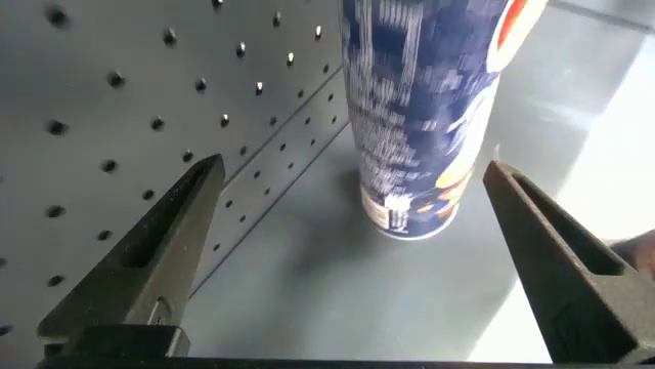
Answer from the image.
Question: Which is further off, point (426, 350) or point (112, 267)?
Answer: Point (426, 350).

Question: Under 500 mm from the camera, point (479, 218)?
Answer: Yes.

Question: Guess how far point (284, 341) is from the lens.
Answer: About 205 mm.

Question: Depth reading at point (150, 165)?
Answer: About 151 mm.

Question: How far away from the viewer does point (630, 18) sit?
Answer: About 307 mm.

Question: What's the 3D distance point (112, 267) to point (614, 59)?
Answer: About 388 mm.

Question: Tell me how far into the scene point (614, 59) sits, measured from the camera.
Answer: About 290 mm.

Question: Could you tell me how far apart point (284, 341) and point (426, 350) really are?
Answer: About 84 mm.

